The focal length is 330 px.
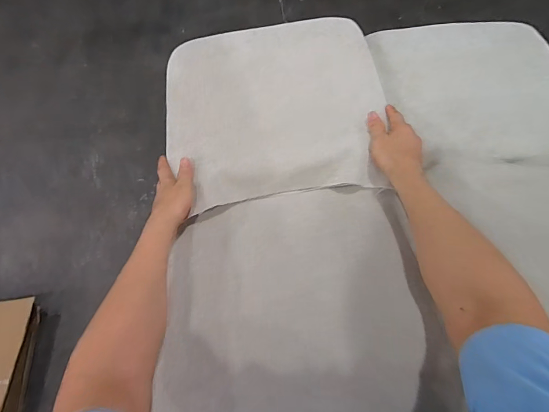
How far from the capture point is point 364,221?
0.56 meters

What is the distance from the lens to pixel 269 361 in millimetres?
447

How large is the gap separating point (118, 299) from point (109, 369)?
8.3 cm

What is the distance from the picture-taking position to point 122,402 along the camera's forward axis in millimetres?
330

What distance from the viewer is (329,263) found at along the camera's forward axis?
52.3 cm

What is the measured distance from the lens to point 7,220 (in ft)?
6.10

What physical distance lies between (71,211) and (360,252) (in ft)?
6.14

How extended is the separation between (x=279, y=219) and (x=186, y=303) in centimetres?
20.4

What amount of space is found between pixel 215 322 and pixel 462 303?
1.065 ft

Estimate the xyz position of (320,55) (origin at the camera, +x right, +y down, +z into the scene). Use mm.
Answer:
(91, -302, 660)

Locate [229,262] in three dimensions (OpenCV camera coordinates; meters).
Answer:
(-0.075, 0.091, 0.539)

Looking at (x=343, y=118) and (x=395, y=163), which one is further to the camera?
(x=343, y=118)

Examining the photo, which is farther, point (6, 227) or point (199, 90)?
point (6, 227)

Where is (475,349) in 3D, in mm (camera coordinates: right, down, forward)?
(200, 142, 341)

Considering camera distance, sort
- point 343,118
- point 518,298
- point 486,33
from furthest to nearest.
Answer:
point 486,33, point 343,118, point 518,298

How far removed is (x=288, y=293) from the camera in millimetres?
502

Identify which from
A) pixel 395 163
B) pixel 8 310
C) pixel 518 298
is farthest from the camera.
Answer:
pixel 8 310

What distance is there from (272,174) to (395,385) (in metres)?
0.37

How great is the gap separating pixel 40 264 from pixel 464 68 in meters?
2.05

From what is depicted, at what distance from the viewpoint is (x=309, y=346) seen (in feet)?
1.49

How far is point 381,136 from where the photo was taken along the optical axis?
0.58 meters

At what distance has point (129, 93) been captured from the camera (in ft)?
7.63

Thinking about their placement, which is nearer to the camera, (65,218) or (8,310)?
(8,310)
